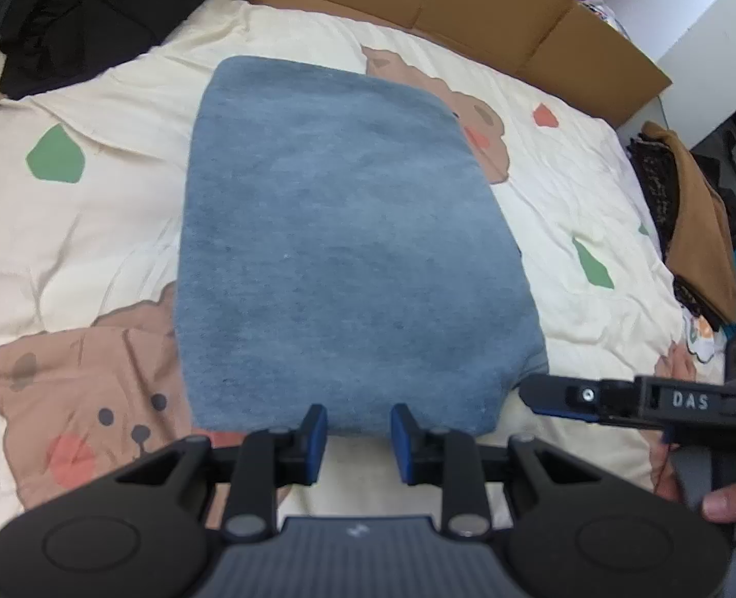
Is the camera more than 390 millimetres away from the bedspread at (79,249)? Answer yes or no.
no
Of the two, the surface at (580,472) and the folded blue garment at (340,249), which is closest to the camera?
the surface at (580,472)
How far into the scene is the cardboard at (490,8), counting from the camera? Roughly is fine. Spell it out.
four hundred sixty-two millimetres
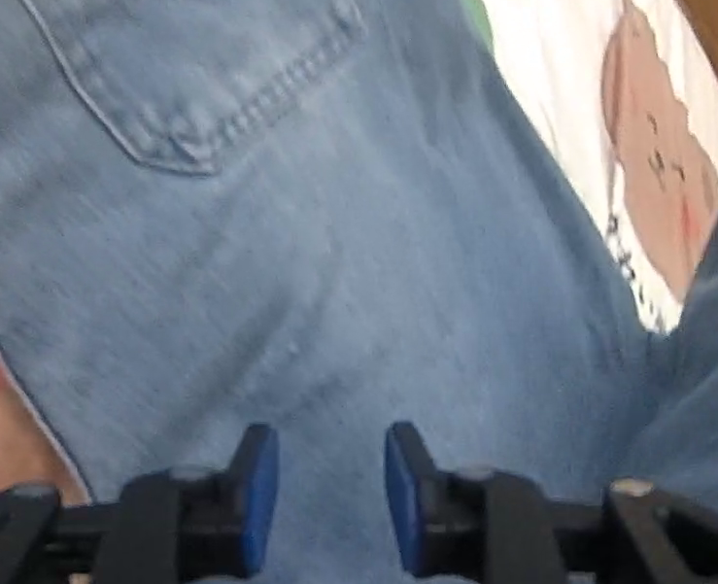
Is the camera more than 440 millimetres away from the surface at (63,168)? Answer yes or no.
no
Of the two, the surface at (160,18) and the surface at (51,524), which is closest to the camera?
the surface at (51,524)
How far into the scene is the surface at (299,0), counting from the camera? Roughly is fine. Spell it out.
two hundred seventy-nine millimetres
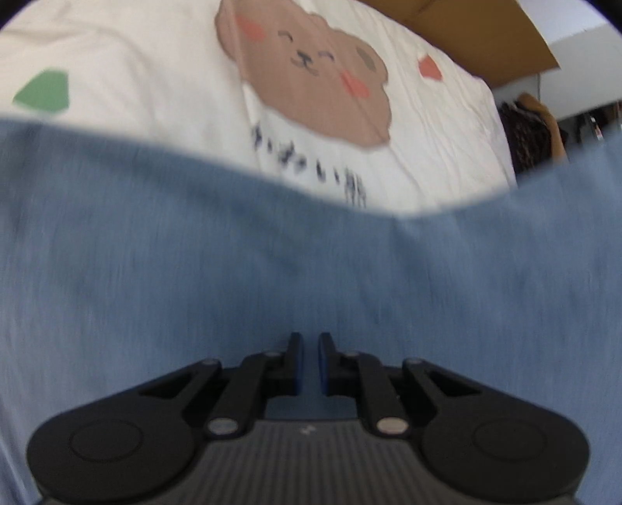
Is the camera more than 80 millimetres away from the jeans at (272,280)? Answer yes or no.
yes
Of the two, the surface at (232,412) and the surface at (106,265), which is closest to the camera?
the surface at (232,412)
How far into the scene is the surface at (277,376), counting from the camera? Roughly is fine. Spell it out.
eighty-nine millimetres
